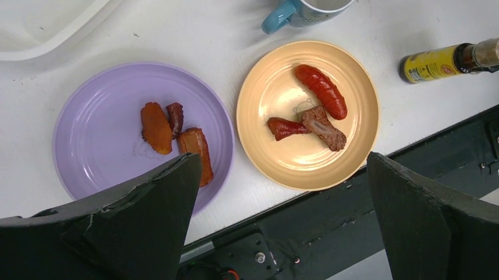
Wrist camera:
If a sheet slid horizontally across the camera's lens and covered the red sausage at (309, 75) before the black-capped bottle at (466, 58), which side did it come in from, left or right?
Left.
After rotating the image 180 degrees, does the black-capped bottle at (466, 58) appear to the left of the red sausage?
Yes.
